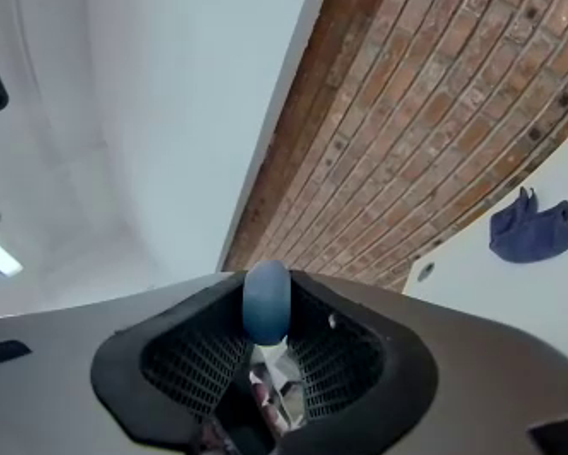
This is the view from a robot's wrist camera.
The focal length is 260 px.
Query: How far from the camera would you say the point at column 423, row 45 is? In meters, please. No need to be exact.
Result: 0.47
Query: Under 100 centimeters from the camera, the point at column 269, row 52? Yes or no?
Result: Yes.
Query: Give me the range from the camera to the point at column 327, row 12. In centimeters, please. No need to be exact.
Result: 53
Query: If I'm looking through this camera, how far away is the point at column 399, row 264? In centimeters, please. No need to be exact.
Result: 95
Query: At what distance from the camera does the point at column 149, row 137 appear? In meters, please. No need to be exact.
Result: 1.36
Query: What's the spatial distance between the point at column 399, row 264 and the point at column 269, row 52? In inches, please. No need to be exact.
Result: 33
